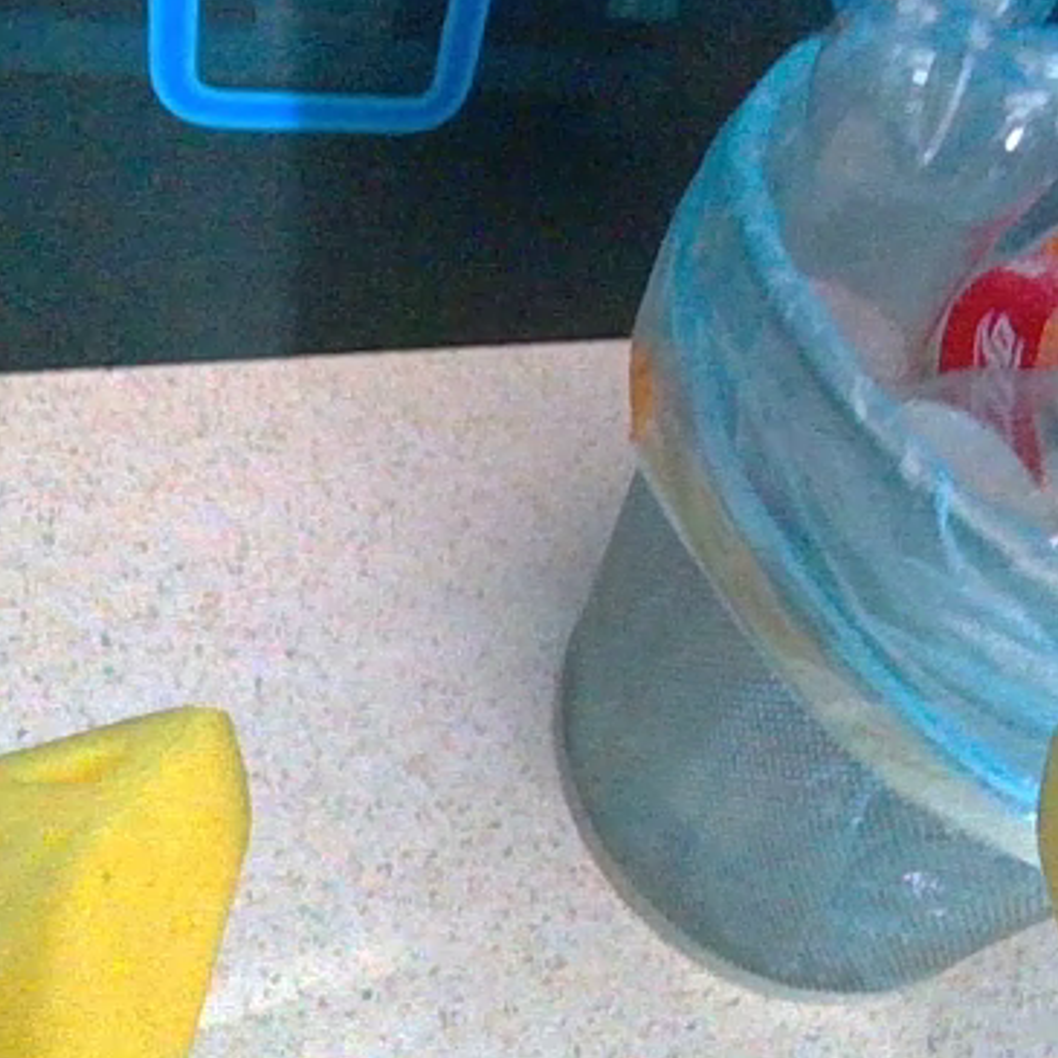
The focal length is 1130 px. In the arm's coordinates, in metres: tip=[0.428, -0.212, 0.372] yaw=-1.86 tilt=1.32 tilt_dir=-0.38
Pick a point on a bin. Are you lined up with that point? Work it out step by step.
Bin: pixel (801, 772)
Going straight down, the gripper lands: below the picture
Error right in the picture ≈ 0.112 m
Error up in the picture ≈ 0.112 m
Picture right, in the arm's axes = (cos(yaw), sin(yaw)) = (cos(-1.86), sin(-1.86)) = (-0.285, -0.958)
Picture up, in the arm's axes = (-sin(yaw), cos(yaw)) = (0.958, -0.285)
Move = error right × picture right + error up × picture up = 0.112 × (-0.285, -0.958) + 0.112 × (0.958, -0.285) = (0.075, -0.139) m
Goal = tip + move = (0.428, -0.212) + (0.075, -0.139) = (0.503, -0.351) m
Length of the move = √(0.075² + (-0.139)²) = 0.158 m
Lined up (within 0.02 m)? 0.158 ≥ 0.02, so no
